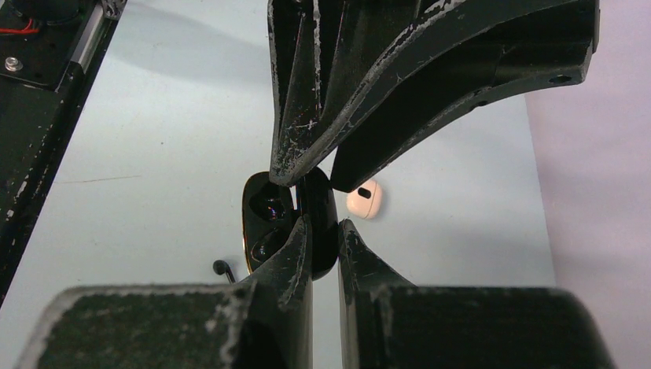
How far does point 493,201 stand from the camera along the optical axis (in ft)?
1.806

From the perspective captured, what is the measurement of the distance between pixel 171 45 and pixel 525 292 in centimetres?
49.0

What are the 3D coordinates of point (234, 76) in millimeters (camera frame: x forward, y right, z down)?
(451, -120, -143)

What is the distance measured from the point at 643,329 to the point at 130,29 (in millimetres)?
756

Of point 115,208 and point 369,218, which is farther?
point 369,218

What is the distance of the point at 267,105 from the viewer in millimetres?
455

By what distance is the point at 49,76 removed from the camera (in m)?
0.359

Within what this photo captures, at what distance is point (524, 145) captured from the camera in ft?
2.062

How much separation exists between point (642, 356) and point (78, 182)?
2.293 ft

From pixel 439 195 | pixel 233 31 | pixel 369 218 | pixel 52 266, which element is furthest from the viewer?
pixel 439 195

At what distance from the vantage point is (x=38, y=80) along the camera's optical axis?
353 millimetres

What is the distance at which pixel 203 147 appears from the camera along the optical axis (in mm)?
403

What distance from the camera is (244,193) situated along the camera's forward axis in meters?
0.157

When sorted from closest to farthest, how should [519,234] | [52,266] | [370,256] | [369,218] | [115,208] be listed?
[370,256] < [52,266] < [115,208] < [369,218] < [519,234]

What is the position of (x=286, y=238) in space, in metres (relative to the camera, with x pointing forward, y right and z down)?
(0.151, -0.017, 0.024)

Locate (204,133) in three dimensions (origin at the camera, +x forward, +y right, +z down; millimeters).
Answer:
(409, -145, -62)

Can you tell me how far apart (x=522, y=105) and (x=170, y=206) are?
661mm

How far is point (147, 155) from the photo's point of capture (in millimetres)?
376

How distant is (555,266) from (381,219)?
0.327 metres

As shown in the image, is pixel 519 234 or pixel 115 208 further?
pixel 519 234

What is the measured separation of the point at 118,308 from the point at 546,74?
0.154 meters

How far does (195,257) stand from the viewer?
0.360 meters
